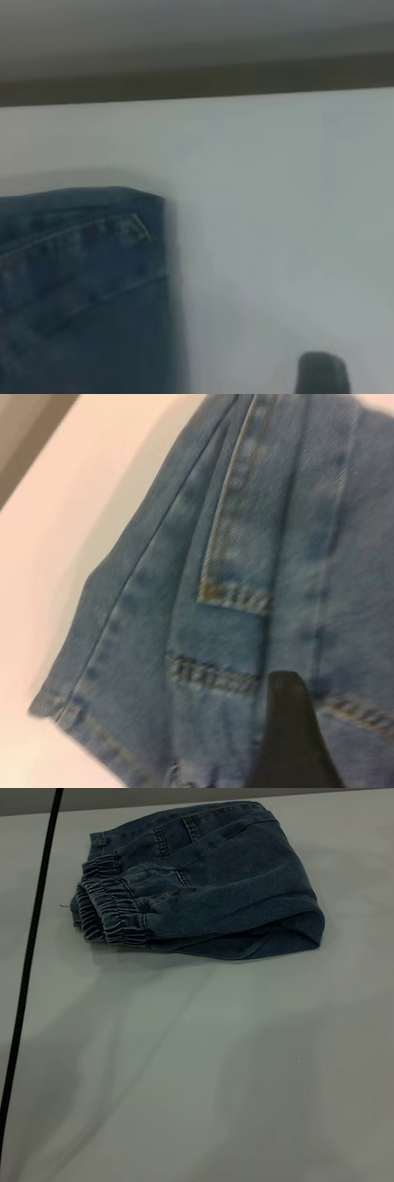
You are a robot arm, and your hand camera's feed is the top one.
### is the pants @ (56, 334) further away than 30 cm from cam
Yes

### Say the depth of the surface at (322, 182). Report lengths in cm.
About 48.3 cm

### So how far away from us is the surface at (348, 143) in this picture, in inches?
About 19.0 in

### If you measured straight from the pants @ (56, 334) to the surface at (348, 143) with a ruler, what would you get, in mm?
About 231 mm

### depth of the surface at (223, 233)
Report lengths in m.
About 0.503 m

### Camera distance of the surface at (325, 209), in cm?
About 47.7 cm

